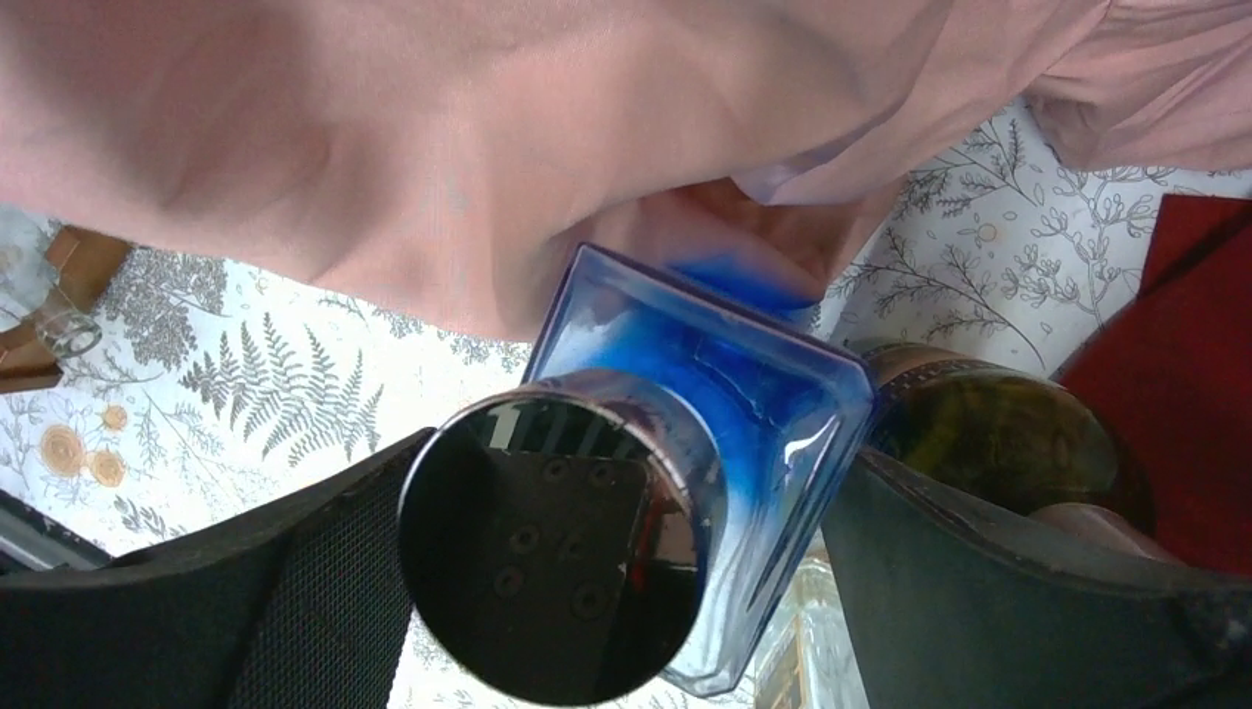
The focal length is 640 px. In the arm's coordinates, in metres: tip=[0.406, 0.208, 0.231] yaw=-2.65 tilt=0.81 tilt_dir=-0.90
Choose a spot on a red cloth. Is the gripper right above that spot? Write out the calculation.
Red cloth: pixel (1158, 375)
Spot straight below the gripper: (628, 440)
Gap right in the image ≈ 0.199 m
Gap up in the image ≈ 0.000 m
Image right, in the arm's axes = (cos(yaw), sin(yaw)) = (cos(-2.65), sin(-2.65)) = (-0.882, -0.472)
Image up, in the arm's axes = (-sin(yaw), cos(yaw)) = (0.472, -0.882)
Move = gap right × image right + gap up × image up = 0.199 × (-0.882, -0.472) + 0.000 × (0.472, -0.882) = (-0.176, -0.094) m
Goal = tip + move = (0.406, 0.208) + (-0.176, -0.094) = (0.230, 0.114) m
Distance to move = √((-0.176)² + (-0.094)²) = 0.200 m
Lined up (within 0.02 m)? 0.200 ≥ 0.02, so no
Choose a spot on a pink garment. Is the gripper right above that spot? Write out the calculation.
Pink garment: pixel (384, 146)
Spot straight below the gripper: (628, 440)
Gap right in the image ≈ -0.029 m
Gap up in the image ≈ 0.056 m
Image right, in the arm's axes = (cos(yaw), sin(yaw)) = (cos(-2.65), sin(-2.65)) = (-0.882, -0.472)
Image up, in the arm's axes = (-sin(yaw), cos(yaw)) = (0.472, -0.882)
Move = gap right × image right + gap up × image up = -0.029 × (-0.882, -0.472) + 0.056 × (0.472, -0.882) = (0.052, -0.036) m
Goal = tip + move = (0.406, 0.208) + (0.052, -0.036) = (0.458, 0.172) m
Distance to move = √(0.052² + (-0.036)²) = 0.063 m
Lined up (within 0.02 m)? 0.063 ≥ 0.02, so no
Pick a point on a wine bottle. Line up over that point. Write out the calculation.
Wine bottle: pixel (979, 424)
Spot straight below the gripper: (628, 440)
Gap right in the image ≈ 0.086 m
Gap up in the image ≈ 0.000 m
Image right, in the arm's axes = (cos(yaw), sin(yaw)) = (cos(-2.65), sin(-2.65)) = (-0.882, -0.472)
Image up, in the arm's axes = (-sin(yaw), cos(yaw)) = (0.472, -0.882)
Move = gap right × image right + gap up × image up = 0.086 × (-0.882, -0.472) + 0.000 × (0.472, -0.882) = (-0.076, -0.041) m
Goal = tip + move = (0.406, 0.208) + (-0.076, -0.041) = (0.330, 0.167) m
Distance to move = √((-0.076)² + (-0.041)²) = 0.086 m
Lined up to begin with (within 0.02 m)? 0.086 ≥ 0.02, so no
